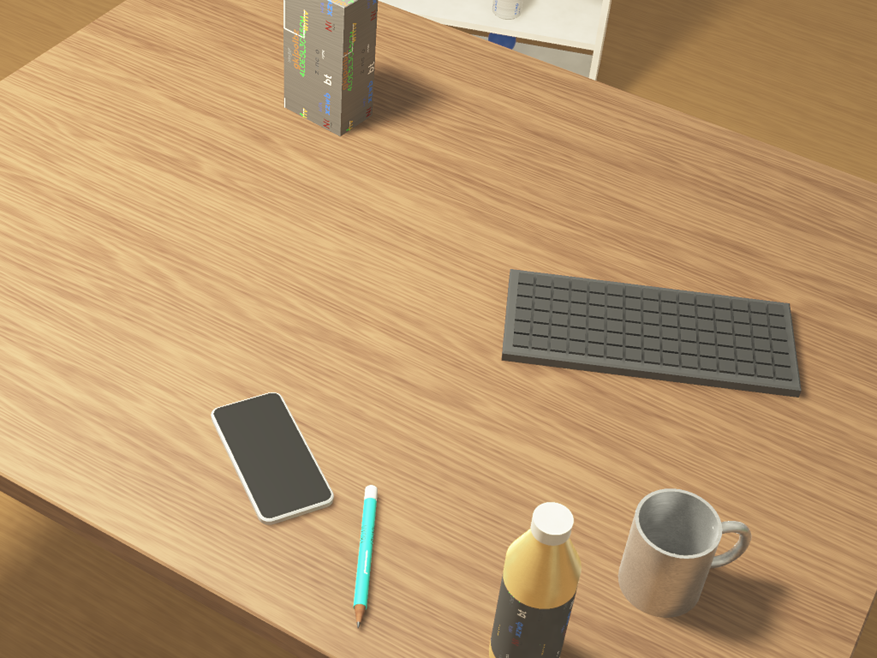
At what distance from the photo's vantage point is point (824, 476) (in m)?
1.278

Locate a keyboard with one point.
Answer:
[651,332]

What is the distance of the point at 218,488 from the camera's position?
1.212m

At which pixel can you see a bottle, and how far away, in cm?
[537,588], 100.2 cm

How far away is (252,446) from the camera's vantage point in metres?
1.240

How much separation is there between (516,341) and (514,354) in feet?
0.049

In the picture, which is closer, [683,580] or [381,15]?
[683,580]

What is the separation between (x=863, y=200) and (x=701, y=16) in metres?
1.952

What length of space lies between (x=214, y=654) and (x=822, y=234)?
3.512 feet

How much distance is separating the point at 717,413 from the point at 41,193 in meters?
0.772

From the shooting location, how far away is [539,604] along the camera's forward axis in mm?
1012

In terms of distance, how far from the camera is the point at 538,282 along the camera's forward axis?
1422 mm

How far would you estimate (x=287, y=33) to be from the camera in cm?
157.0

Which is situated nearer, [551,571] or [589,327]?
[551,571]

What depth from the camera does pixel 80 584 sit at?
2060mm

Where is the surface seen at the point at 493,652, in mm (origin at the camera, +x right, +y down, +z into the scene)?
(45, 263, 1090)

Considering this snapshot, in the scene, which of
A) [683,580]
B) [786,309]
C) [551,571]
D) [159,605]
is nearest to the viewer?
[551,571]

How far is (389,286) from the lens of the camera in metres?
1.425

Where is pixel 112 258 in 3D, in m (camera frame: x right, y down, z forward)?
(-0.346, -0.075, 1.424)
